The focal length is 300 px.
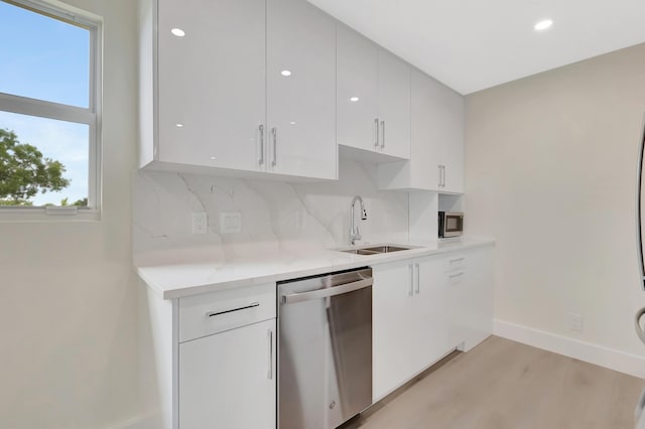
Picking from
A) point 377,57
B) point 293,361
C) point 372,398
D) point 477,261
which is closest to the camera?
point 293,361

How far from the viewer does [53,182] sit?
1.39 m

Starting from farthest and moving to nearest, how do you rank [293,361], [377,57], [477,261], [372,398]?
1. [477,261]
2. [377,57]
3. [372,398]
4. [293,361]

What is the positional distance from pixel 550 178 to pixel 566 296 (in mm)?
1006

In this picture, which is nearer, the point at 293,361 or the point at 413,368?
the point at 293,361

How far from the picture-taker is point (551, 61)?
2.45 metres

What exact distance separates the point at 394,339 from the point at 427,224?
1.28 metres

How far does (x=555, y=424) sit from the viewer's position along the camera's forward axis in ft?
5.63

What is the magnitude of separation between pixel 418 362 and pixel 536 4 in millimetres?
2323

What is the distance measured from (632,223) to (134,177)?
331cm

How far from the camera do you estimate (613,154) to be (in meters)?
2.31

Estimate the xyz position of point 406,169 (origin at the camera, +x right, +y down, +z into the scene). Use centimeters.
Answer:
(68, -36, 245)

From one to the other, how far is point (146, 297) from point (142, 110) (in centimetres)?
88

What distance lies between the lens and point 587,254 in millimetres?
2439

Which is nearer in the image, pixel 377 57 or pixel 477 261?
pixel 377 57

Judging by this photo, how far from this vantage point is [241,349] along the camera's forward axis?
1.20 meters

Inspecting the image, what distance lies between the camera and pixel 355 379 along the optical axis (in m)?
1.64

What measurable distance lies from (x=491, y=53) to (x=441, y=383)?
96.9 inches

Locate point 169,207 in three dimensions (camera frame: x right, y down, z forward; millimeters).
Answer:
(-804, -35, 1597)

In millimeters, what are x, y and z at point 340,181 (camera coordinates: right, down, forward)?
(138, -256, 2373)

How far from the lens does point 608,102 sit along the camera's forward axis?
2340 millimetres

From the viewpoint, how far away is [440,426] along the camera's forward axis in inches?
66.8

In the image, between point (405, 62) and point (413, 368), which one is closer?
point (413, 368)
